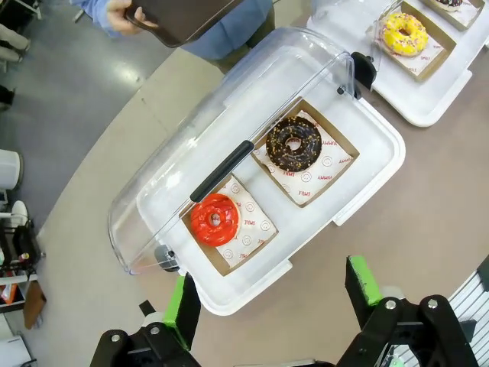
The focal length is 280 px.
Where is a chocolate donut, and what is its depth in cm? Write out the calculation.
Pixel: (293, 160)
Edges: (276, 165), (313, 124)
Span in the image = √((313 - 276)² + (165 - 124)²) = 55 px
Physical span ≈ 9.2 cm
Distance = focal length · physical span / span in the image = 280 · 9.2 / 55 = 46.8 cm
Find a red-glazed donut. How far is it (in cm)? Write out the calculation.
Pixel: (212, 235)
Edges: (215, 193), (215, 246)
Span in the image = 246 - 193 = 53 px
Physical span ≈ 9.2 cm
Distance = focal length · physical span / span in the image = 280 · 9.2 / 53 = 48.6 cm
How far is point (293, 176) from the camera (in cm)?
46.3
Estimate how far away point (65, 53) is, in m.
2.11
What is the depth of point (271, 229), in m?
0.47
